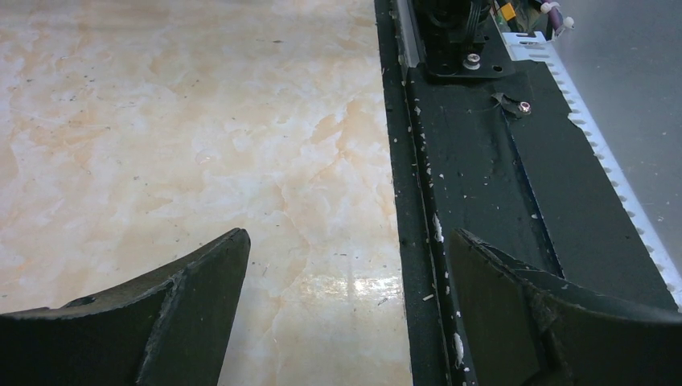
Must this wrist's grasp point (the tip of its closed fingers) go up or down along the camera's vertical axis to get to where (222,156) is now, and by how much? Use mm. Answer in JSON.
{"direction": "up", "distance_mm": 43}

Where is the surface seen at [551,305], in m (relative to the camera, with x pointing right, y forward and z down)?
(0.044, 0.074, 0.024)

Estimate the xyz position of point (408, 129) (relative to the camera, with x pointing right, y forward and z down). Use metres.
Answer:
(0.045, 0.254, -0.047)

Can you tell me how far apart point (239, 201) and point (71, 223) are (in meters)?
0.091

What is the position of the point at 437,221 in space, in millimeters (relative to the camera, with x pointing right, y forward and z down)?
(52, 200, 16)

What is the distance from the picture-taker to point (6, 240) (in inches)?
7.21

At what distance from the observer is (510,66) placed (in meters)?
0.270

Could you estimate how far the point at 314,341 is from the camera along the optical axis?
16.3 cm

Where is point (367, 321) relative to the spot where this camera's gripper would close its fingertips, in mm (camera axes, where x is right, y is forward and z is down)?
(10, 20, 43)

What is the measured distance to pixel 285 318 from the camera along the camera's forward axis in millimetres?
168

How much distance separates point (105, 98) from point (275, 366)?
22.0cm

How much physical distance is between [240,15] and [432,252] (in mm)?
264

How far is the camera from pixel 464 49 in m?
0.272

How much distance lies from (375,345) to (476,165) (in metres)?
0.128

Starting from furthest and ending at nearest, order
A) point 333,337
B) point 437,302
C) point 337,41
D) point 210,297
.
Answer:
point 337,41
point 437,302
point 333,337
point 210,297

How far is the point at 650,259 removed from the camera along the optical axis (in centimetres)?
18.7

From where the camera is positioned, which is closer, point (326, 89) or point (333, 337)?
point (333, 337)

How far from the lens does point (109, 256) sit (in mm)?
181

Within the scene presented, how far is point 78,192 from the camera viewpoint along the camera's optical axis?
0.660 feet

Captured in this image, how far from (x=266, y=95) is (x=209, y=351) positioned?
0.189 meters

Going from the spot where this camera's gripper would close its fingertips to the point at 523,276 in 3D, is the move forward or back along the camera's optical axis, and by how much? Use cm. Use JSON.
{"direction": "back", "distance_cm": 5.7}

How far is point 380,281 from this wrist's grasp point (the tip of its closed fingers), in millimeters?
45

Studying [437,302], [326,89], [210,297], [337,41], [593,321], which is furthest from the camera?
[337,41]

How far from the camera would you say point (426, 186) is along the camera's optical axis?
21.8 centimetres

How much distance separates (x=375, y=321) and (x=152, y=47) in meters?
0.271

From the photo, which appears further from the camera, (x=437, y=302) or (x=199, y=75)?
(x=199, y=75)

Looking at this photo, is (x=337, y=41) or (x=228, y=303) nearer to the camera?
(x=228, y=303)
